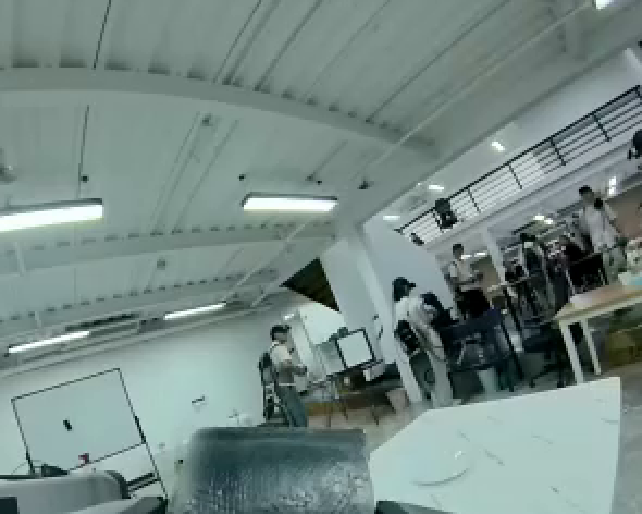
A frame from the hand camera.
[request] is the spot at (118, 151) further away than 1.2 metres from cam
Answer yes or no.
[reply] yes
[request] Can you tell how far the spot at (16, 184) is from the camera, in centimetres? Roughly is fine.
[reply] approximately 177 centimetres
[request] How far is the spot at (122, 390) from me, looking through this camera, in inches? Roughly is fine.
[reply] approximately 117 inches
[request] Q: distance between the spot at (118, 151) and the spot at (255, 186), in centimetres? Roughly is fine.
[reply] approximately 147 centimetres
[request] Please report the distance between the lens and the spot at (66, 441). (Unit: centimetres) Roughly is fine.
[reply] approximately 235 centimetres
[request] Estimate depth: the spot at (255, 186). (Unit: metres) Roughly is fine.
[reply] approximately 3.37 metres
